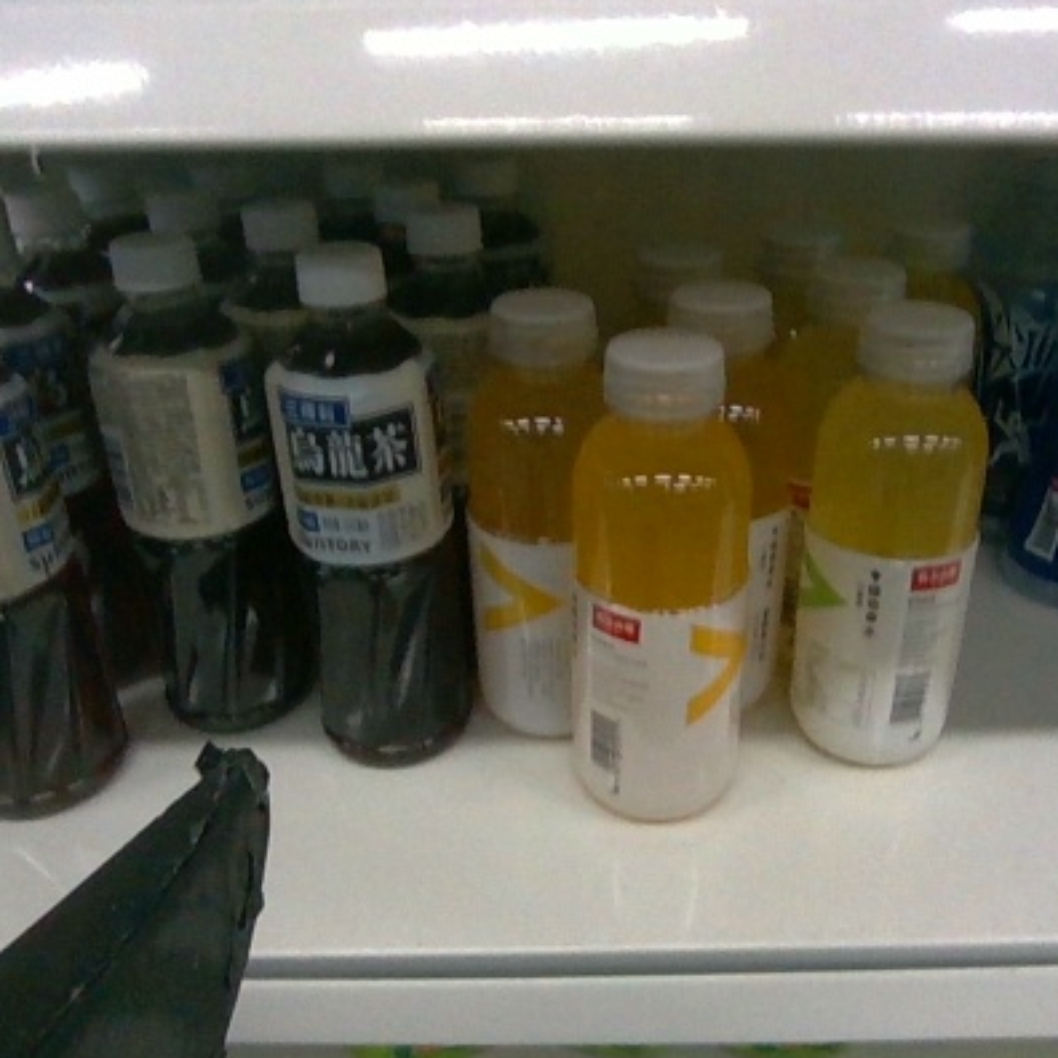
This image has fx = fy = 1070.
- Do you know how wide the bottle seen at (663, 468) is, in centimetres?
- 5.9 centimetres
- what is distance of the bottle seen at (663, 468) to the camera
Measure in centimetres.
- 35.6 centimetres
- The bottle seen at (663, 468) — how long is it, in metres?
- 0.185 metres
